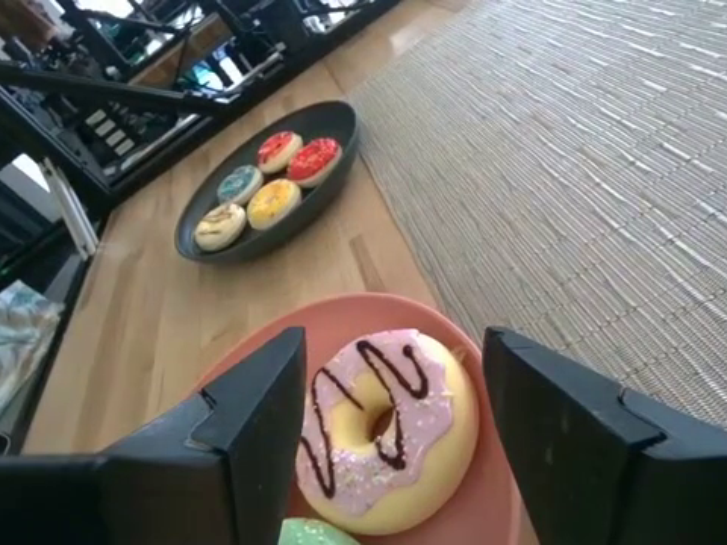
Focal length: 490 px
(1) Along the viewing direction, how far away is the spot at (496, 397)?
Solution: 10 centimetres
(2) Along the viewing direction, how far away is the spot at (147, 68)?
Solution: 155 centimetres
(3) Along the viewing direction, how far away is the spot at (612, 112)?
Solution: 28 centimetres
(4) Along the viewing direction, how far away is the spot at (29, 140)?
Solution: 62 centimetres
